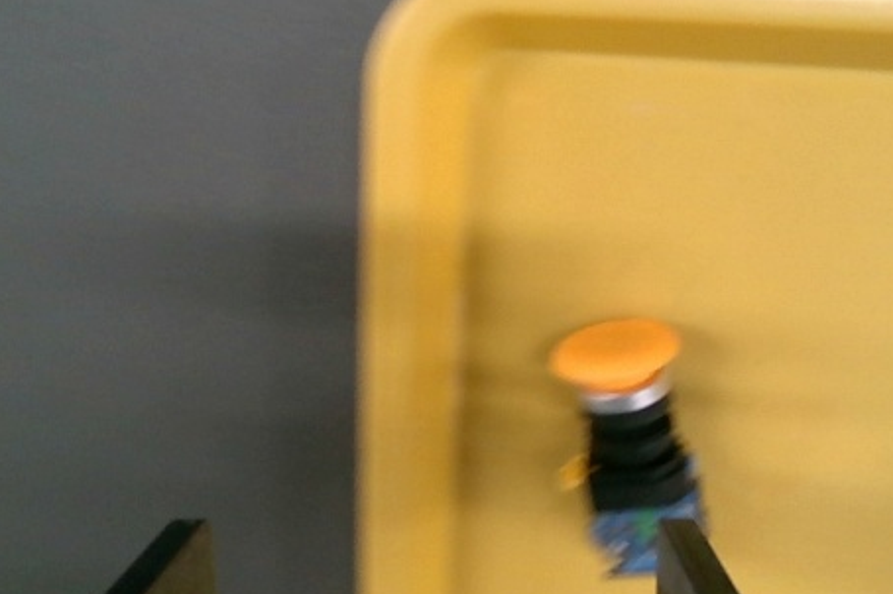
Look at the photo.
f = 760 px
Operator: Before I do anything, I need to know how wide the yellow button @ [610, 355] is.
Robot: 3.7 centimetres
